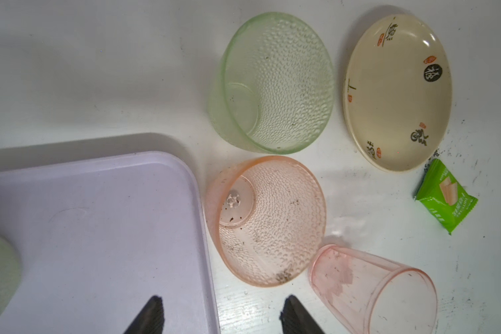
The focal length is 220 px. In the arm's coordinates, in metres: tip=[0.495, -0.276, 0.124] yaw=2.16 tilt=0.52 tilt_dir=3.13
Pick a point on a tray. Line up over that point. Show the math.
Tray: pixel (111, 209)
Where the gripper would land: (182, 236)
Offset right in the picture ≈ -0.055 m
Offset up in the picture ≈ 0.025 m
Picture right, in the arm's axes = (cos(yaw), sin(yaw)) = (cos(2.16), sin(2.16)) = (-0.556, 0.831)
Picture up, in the arm's axes = (-sin(yaw), cos(yaw)) = (-0.831, -0.556)
Move = offset right × picture right + offset up × picture up = -0.055 × (-0.556, 0.831) + 0.025 × (-0.831, -0.556) = (0.010, -0.060) m
New position = tip + move = (0.495, -0.276) + (0.010, -0.060) = (0.505, -0.336) m
Distance to move = √(0.010² + (-0.060)²) = 0.061 m
Lined up before moving (within 0.02 m)? 0.061 ≥ 0.02, so no
